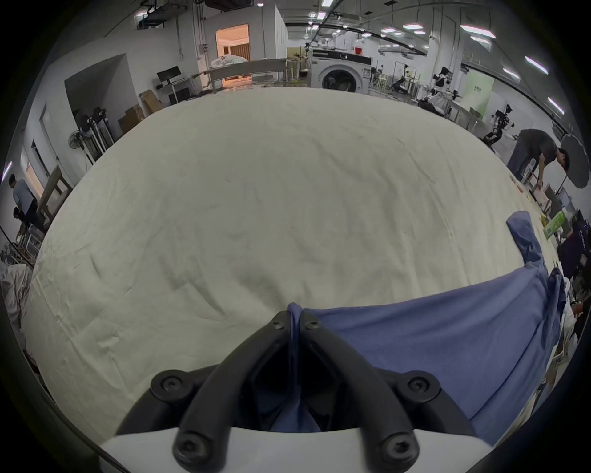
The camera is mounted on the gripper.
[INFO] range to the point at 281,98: 17.1 inches
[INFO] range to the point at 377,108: 16.8 inches
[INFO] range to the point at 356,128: 11.5 inches
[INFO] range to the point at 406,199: 7.2 inches
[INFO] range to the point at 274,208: 6.6 inches
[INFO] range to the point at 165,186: 7.5 inches
